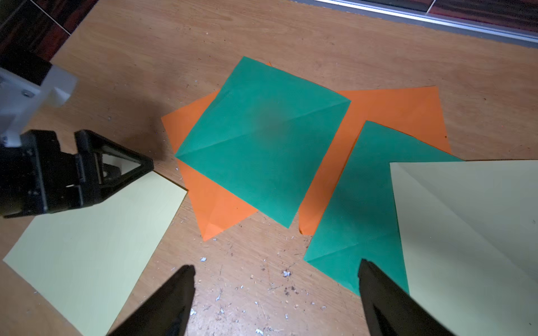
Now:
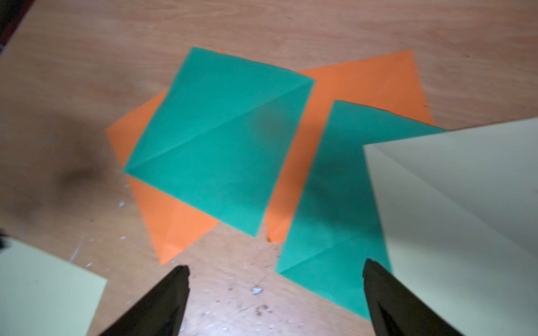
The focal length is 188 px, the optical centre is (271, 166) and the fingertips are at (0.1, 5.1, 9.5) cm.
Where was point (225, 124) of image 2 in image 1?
[269, 128]
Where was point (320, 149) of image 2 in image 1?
[351, 161]
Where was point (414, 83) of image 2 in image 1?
[437, 116]
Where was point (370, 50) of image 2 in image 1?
[400, 82]
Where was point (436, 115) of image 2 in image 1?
[454, 145]
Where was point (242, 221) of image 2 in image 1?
[277, 213]
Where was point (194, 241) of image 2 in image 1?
[234, 224]
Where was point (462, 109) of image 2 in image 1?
[477, 143]
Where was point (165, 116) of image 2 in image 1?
[215, 113]
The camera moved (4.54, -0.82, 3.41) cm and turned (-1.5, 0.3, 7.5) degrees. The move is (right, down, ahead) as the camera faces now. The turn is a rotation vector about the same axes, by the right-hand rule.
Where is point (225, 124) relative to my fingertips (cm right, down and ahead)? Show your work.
In image 1: (269, 128)
Lens distortion: small
Without the rotation = (269, 128) rotated by (1.5, -0.3, -7.5) degrees = (263, 124)
Disparity in x = 263 − 225 = 38 px
Pixels from centre = 263 − 271 = -8 px
Depth = (focal length × move right − pixels from centre × move ahead) ÷ disparity = (188 × 4.54 − (-8) × 3.41) ÷ 38 = (853.52 − (-27.28)) ÷ 38 = 880.8 ÷ 38 = 23.2 cm
Right of the camera ≈ -5.7 cm
Down from the camera ≈ -4.9 cm
Offset = (right, down, depth) − fingertips = (-5.7, -4.9, 23.2) − (0.1, 5.1, 9.5) = (-5.8, -10.0, 13.7) cm
If I closed now, would that point be between the fingertips? no
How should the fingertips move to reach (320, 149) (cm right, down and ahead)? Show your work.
In image 1: (351, 161)
Lens distortion: small
Without the rotation = (351, 161) rotated by (1.5, -0.3, -7.5) degrees = (348, 146)
Disparity in x = 348 − 320 = 28 px
Pixels from centre = 348 − 271 = 77 px
Depth = (focal length × move right − pixels from centre × move ahead) ÷ disparity = (188 × 4.54 − 77 × 3.41) ÷ 28 = (853.52 − 262.57) ÷ 28 = 590.95 ÷ 28 = 21.1 cm
Right of the camera = (x − centre x) × depth ÷ focal length = (320 − 271) × 21.1 ÷ 188 = 5.5 cm
Down from the camera = (y − centre y) × depth ÷ focal length = (149 − 166) × 21.1 ÷ 188 = -1.9 cm
Offset = (right, down, depth) − fingertips = (5.5, -1.9, 21.1) − (0.1, 5.1, 9.5) = (5.4, -7.0, 11.6) cm
If I closed now, would that point be between the fingertips? no
